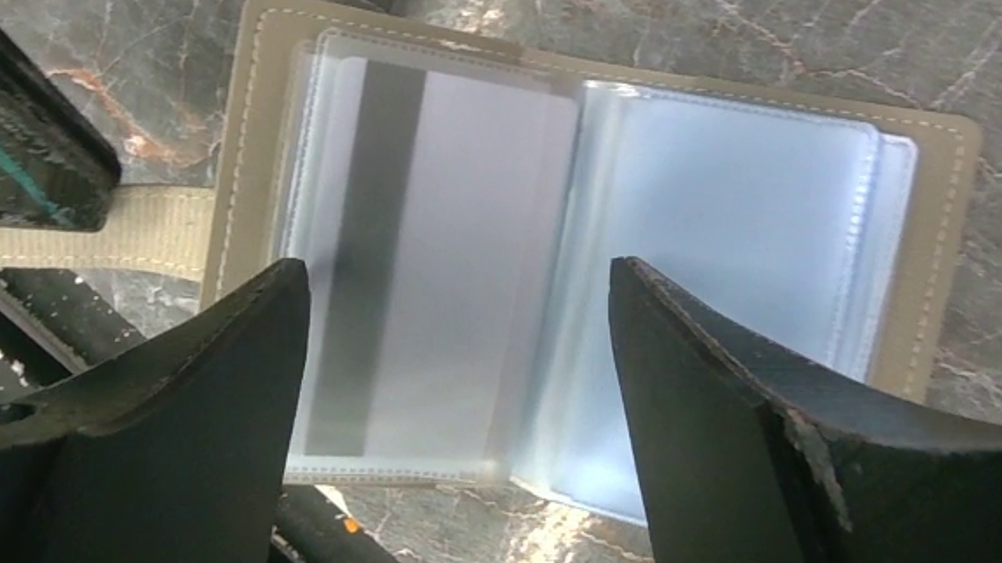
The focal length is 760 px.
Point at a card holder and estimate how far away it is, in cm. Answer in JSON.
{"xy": [750, 237], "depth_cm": 15.9}
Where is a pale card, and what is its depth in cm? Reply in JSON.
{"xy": [445, 237], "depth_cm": 16.3}
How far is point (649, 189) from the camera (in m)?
0.164
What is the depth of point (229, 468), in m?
0.098
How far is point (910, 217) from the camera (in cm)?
16.0
